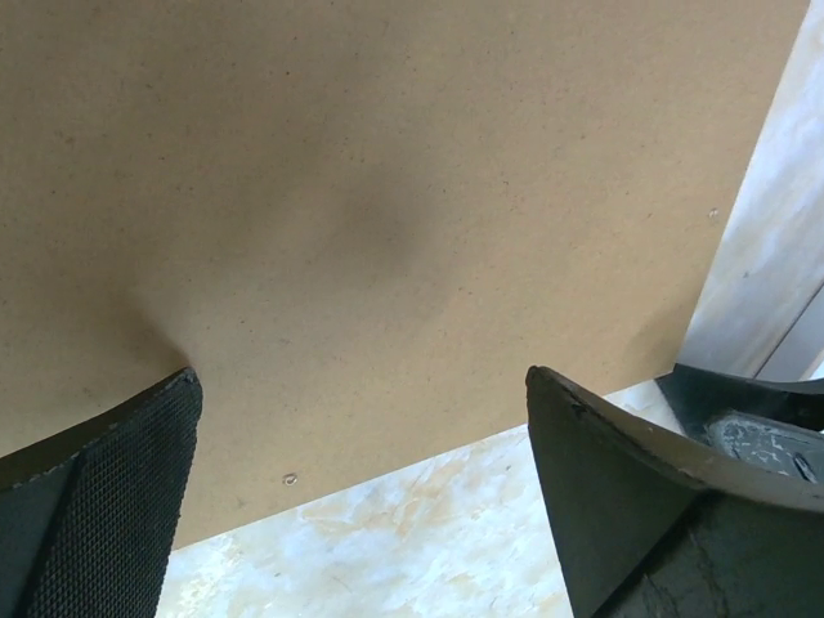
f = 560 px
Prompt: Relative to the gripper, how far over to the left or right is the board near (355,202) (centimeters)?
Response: Left by 0.2 centimetres

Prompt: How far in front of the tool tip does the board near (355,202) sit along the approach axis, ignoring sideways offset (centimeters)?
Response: 3.9 centimetres

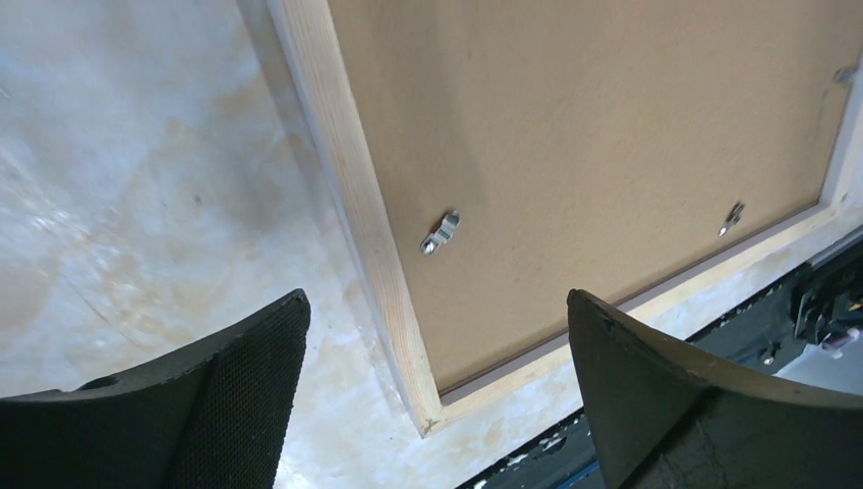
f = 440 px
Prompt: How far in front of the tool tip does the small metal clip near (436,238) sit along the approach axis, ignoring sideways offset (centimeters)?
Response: 4.3 centimetres

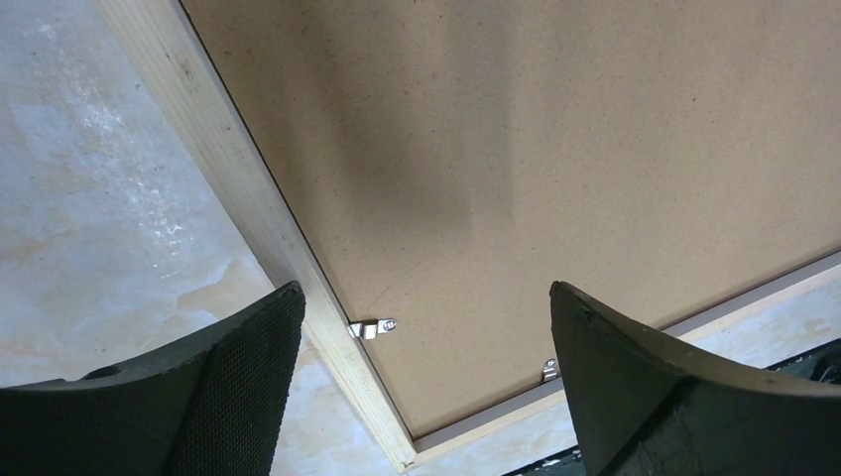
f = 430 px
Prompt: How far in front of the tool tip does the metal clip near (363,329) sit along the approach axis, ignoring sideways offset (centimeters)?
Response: 1.3 centimetres

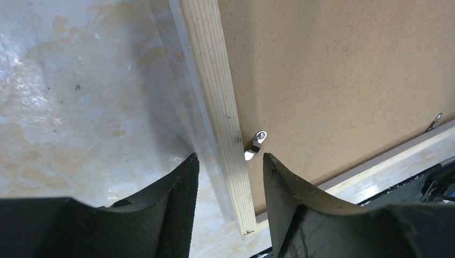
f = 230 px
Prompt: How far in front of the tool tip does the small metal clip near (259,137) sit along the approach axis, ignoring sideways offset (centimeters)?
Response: 2.1 centimetres

